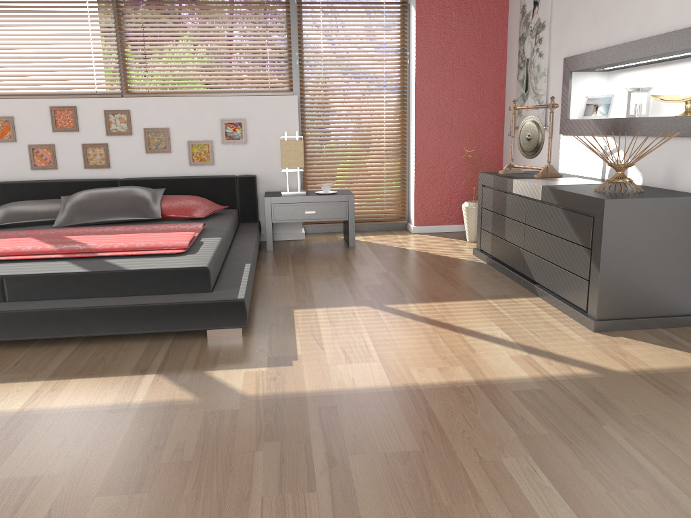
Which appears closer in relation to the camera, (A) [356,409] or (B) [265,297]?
(A) [356,409]

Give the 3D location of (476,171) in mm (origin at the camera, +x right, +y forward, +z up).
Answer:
(1069, 4873, 712)

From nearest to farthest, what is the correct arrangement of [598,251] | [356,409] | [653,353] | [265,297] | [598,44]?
[356,409], [653,353], [598,251], [265,297], [598,44]

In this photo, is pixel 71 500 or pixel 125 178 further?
pixel 125 178

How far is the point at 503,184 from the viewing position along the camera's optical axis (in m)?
3.82

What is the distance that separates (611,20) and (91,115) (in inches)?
150

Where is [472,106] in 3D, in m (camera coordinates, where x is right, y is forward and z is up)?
(1.09, 5.18, 1.32)

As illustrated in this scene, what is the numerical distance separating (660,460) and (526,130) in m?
2.65

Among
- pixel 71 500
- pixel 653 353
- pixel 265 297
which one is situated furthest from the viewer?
pixel 265 297

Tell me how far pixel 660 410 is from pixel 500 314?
1087 millimetres

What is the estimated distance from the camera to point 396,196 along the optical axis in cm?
545

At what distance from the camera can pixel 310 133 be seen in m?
5.26

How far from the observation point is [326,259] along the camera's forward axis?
4357mm

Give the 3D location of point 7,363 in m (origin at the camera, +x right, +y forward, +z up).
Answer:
(-1.41, 2.50, -0.44)

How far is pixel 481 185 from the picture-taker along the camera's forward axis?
4228 millimetres

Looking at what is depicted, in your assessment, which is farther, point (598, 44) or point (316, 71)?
point (316, 71)

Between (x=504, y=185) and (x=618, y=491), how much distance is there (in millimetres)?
2503

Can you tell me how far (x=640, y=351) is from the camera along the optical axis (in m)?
2.49

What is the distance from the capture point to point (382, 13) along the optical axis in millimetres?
5160

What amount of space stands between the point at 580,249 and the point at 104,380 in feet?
7.18

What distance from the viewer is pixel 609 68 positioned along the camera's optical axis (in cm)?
383

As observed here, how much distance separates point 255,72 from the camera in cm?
510

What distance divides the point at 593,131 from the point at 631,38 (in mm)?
591
